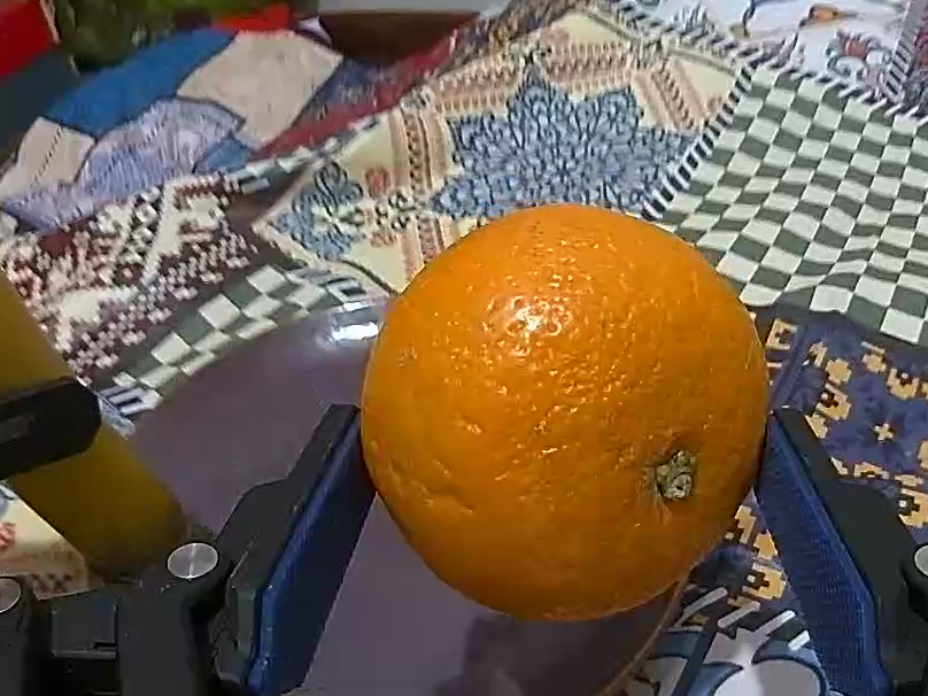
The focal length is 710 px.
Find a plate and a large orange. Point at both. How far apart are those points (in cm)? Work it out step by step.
Plate: pixel (423, 690), depth ~ 15.0 cm
Large orange: pixel (564, 389), depth ~ 9.1 cm
Difference in the image plane ~ 9.8 cm
Depth difference = 15.0 - 9.1 = 5.9 cm
Distance = sqrt(difference in the image plane**2 + depth difference**2) = sqrt(9.8**2 + 5.9**2) = 11.4 cm
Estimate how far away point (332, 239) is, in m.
0.336
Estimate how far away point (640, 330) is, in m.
0.095
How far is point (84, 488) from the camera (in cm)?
14.6
